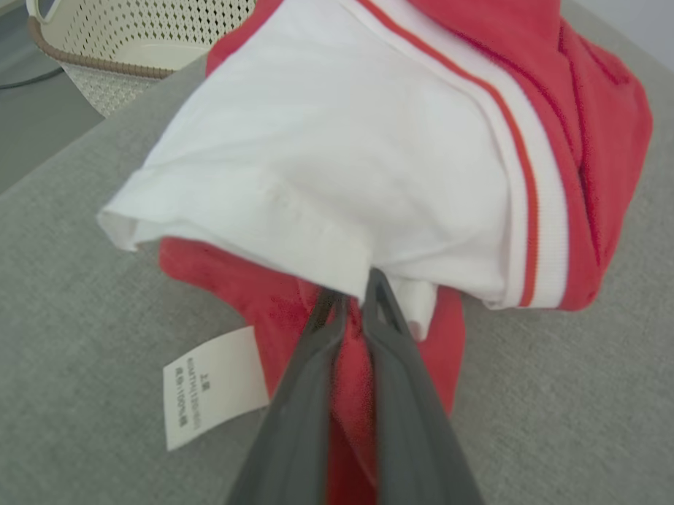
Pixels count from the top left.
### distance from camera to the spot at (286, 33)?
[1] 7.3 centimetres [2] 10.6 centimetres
2

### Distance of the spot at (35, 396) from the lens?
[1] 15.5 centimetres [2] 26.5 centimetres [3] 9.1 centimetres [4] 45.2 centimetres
3

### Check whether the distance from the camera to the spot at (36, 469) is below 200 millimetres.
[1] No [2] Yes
2

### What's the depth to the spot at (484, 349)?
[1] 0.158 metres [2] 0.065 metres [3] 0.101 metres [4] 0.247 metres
3

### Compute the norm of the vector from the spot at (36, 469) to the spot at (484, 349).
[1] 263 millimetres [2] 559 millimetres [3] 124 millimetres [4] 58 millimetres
3

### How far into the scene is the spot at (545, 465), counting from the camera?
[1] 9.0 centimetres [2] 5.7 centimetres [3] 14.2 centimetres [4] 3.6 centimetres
1

